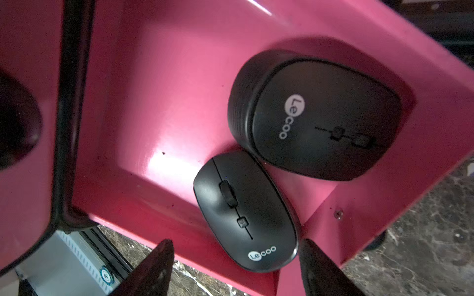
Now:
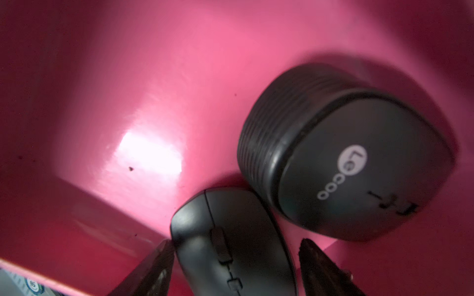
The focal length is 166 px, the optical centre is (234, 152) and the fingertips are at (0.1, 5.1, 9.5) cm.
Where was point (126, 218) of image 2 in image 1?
[165, 193]
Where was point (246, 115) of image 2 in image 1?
[228, 96]
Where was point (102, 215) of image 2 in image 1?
[149, 192]
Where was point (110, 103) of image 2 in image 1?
[146, 110]
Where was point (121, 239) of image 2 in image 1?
[164, 208]
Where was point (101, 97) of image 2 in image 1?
[140, 107]
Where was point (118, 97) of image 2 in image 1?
[150, 105]
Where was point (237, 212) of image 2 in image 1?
[237, 169]
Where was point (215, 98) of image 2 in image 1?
[210, 91]
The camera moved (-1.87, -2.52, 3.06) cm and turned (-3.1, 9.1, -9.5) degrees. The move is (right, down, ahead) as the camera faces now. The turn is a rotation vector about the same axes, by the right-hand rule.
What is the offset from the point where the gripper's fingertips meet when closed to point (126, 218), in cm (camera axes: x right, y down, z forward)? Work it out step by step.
Match in image 1: (165, 193)
Lens distortion: small
With the camera's turn undone = (165, 193) rotated by (3.1, -9.1, 9.5) degrees = (127, 172)
Disparity in y = 172 - 218 = -46 px
Pixels from centre = 172 - 152 = 20 px
Depth = (focal length * move down - pixels from centre * move ahead) / disparity = (166 * (-2.52) - 20 * 3.06) / (-46) = (-418.32 - 61.2) / (-46) = -479.52 / (-46) = 10.4 cm
Right of the camera: about -6.8 cm
Down from the camera: about 3.9 cm
From the fingertips = (right, down, depth) - fingertips = (-6.8, 3.9, 10.4) - (0.1, 5.1, 9.5) = (-6.9, -1.2, 0.9) cm
Between the fingers? no
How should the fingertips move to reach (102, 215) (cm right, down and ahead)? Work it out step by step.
Match in image 1: (149, 192)
Lens distortion: small
With the camera's turn undone = (149, 192) rotated by (3.1, -9.1, 9.5) degrees = (108, 168)
Disparity in y = 168 - 215 = -47 px
Pixels from centre = 168 - 152 = 16 px
Depth = (focal length * move down - pixels from centre * move ahead) / disparity = (166 * (-2.52) - 16 * 3.06) / (-47) = (-418.32 - 48.96) / (-47) = -467.28 / (-47) = 9.9 cm
Right of the camera: about -8.0 cm
Down from the camera: about 3.6 cm
From the fingertips = (right, down, depth) - fingertips = (-8.0, 3.6, 9.9) - (0.1, 5.1, 9.5) = (-8.1, -1.5, 0.4) cm
Between the fingers? no
